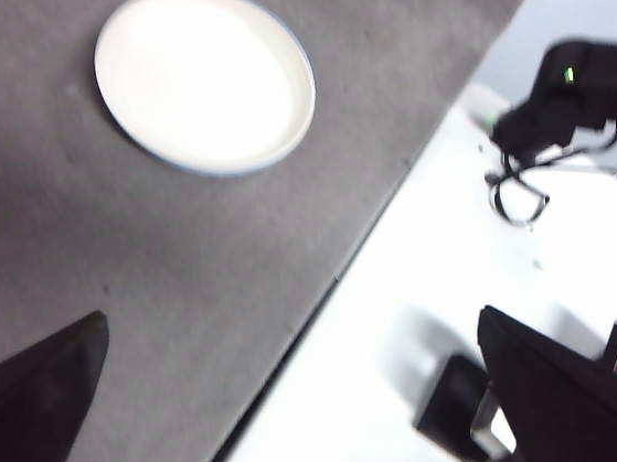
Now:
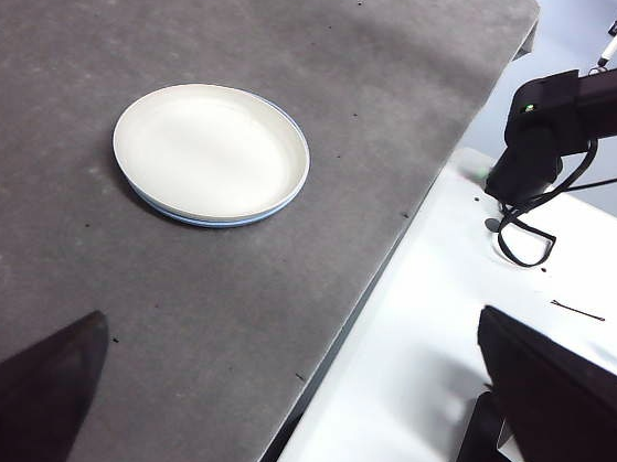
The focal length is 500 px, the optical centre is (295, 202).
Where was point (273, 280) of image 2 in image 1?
[266, 231]
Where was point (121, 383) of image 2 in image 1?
[113, 335]
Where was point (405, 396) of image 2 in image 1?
[385, 353]
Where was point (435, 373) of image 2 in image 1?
[414, 328]
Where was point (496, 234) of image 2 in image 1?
[493, 189]
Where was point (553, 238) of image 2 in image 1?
[547, 198]
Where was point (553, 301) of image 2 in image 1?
[535, 264]
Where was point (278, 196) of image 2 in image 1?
[279, 140]
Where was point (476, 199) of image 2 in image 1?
[479, 147]
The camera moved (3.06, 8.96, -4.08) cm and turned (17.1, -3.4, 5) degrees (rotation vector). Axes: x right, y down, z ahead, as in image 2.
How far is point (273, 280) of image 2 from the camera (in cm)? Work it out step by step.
In image 1: (266, 231)
Lens distortion: small
With the camera's turn undone = (266, 231) rotated by (-17.1, 3.4, -5) degrees = (305, 389)
Parallax in y = 389 − 280 = 109 px
Pixels from centre = 389 − 202 = 187 px
Depth = (focal length × move down − pixels from centre × move ahead) / parallax = (500 × 8.96 − 187 × (-4.08)) / 109 = (4480 − (-762.96)) / 109 = 5242.96 / 109 = 48.1 cm
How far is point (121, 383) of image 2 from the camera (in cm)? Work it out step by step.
In image 1: (113, 335)
Lens distortion: small
With the camera's turn undone = (113, 335) rotated by (-17.1, 3.4, -5) degrees = (144, 526)
Parallax in y = 526 − 383 = 143 px
Pixels from centre = 526 − 202 = 324 px
Depth = (focal length × move down − pixels from centre × move ahead) / parallax = (500 × 8.96 − 324 × (-4.08)) / 143 = (4480 − (-1321.92)) / 143 = 5801.92 / 143 = 40.6 cm
